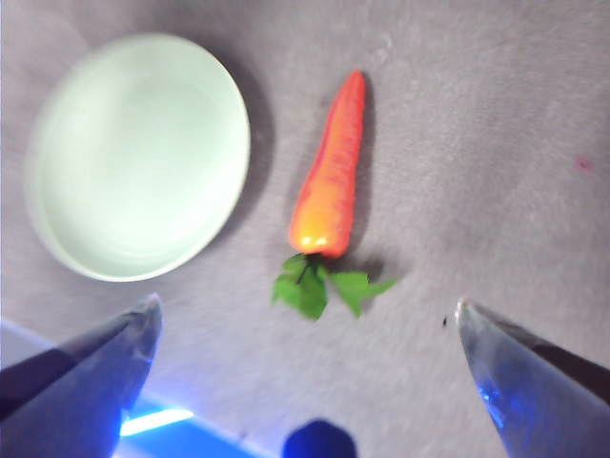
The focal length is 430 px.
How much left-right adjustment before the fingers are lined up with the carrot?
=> 0.5 in to the right
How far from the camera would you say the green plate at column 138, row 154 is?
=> 14.4 in
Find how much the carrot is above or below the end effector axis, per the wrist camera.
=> 0.1 in up
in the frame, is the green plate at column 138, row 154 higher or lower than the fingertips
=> higher
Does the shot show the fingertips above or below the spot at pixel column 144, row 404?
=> above
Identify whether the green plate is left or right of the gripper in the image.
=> left
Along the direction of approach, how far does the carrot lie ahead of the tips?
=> 6.6 in
